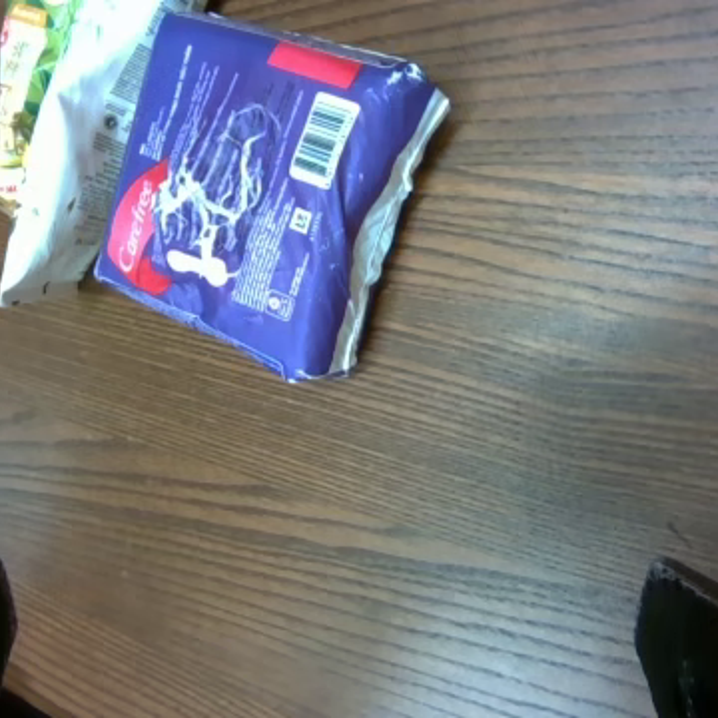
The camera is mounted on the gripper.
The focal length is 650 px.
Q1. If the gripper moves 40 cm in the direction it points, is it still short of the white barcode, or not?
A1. no

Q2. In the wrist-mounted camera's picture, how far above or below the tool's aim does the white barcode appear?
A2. 4.3 cm up

